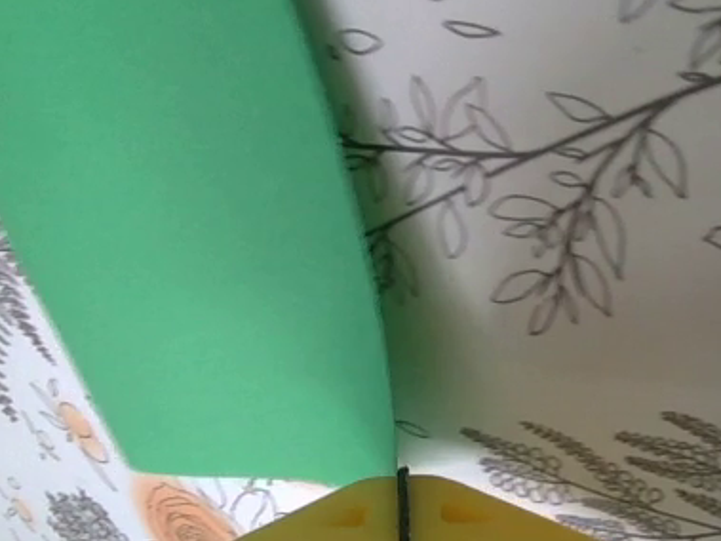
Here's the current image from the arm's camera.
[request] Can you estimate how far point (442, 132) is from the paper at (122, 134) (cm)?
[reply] 5.5cm
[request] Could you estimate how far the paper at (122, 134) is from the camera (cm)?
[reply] 11.2cm
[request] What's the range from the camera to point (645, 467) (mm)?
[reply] 87mm
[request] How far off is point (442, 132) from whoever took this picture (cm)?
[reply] 8.1cm
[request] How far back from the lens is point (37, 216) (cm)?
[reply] 14.0cm
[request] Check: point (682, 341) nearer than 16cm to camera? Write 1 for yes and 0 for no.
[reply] 1
